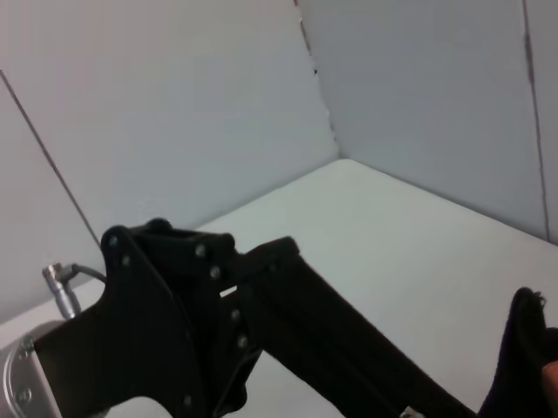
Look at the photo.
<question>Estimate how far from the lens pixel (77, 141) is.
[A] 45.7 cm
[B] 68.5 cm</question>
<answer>B</answer>
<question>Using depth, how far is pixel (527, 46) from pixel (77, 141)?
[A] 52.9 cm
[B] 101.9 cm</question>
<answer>A</answer>
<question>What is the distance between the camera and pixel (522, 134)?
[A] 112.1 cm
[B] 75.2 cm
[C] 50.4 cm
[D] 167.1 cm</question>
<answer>C</answer>
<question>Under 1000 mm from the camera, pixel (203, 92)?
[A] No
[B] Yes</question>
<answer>B</answer>
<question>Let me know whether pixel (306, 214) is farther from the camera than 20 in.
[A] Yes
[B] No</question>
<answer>A</answer>
